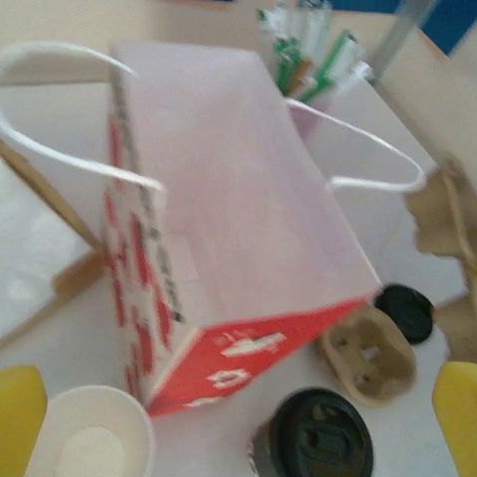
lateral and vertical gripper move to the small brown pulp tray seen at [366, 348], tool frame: 16.0 cm right and 25.6 cm down
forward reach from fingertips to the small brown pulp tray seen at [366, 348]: 30.3 cm
